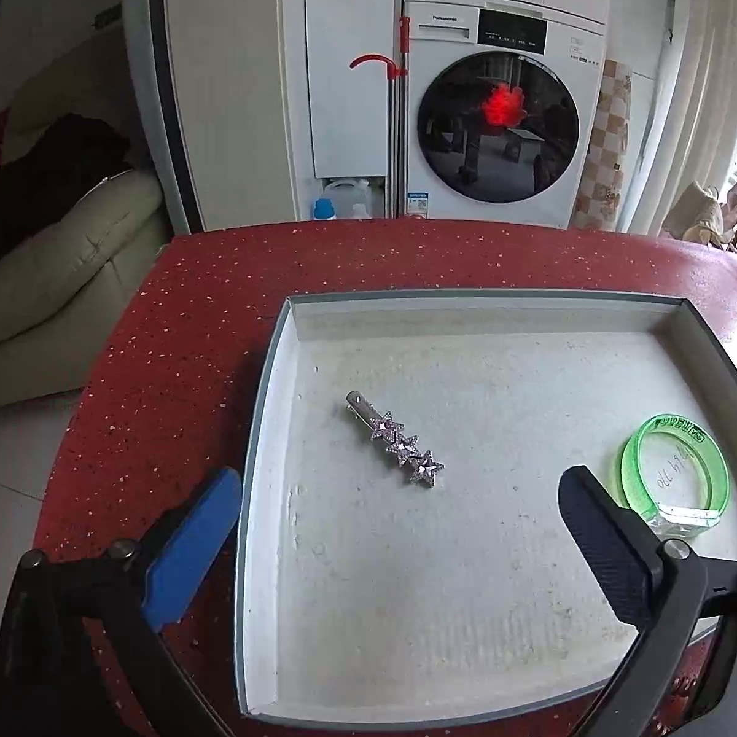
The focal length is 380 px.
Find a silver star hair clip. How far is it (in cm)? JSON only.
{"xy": [424, 469], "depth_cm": 17.1}
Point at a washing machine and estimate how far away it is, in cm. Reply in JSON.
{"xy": [503, 83], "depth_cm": 82.6}
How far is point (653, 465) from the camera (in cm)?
17.3
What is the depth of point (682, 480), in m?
0.17
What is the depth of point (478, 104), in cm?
87.7
